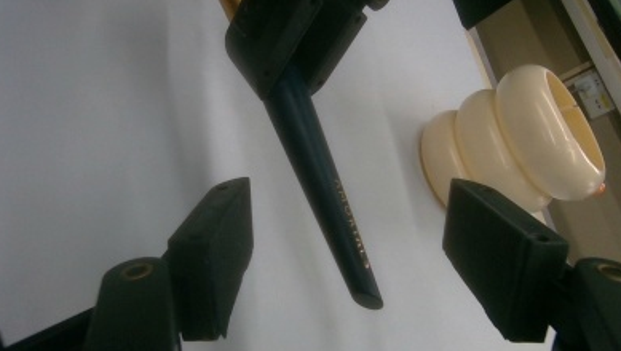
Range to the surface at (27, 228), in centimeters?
11.2cm.

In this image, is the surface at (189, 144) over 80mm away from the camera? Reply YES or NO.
YES.

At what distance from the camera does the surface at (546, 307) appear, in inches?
2.8in.

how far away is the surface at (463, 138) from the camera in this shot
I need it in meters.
0.244m.

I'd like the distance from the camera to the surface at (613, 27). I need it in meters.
0.971m.

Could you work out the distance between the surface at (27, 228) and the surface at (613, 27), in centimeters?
135.8cm.

